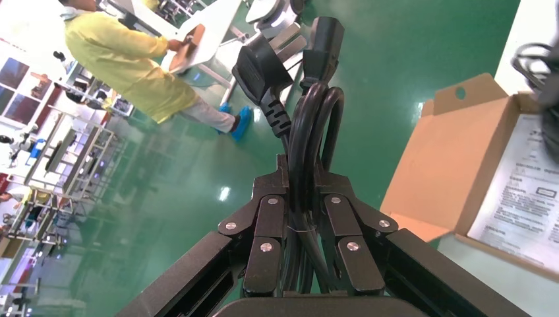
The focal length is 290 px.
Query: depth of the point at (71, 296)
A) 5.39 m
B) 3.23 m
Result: B) 3.23 m
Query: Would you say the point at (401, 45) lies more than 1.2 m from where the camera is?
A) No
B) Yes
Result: B) Yes
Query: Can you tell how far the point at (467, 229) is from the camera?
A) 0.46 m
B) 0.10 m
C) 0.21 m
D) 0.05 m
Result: A) 0.46 m
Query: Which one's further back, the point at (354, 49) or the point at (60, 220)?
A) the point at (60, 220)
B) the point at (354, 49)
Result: A) the point at (60, 220)
